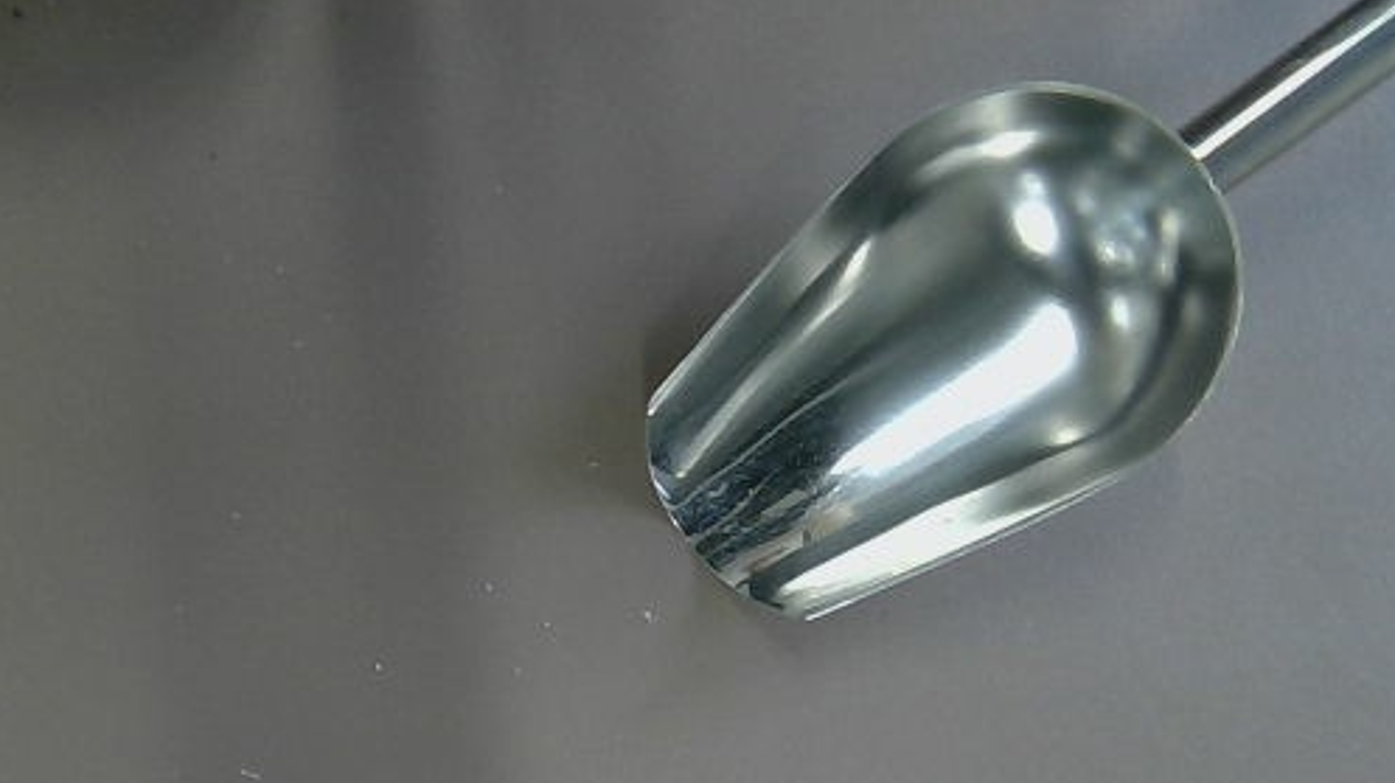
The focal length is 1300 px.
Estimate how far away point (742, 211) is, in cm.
34.4
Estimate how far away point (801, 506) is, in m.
0.333
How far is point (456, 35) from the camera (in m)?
0.345
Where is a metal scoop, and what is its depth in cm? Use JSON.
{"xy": [952, 340], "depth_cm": 31.9}
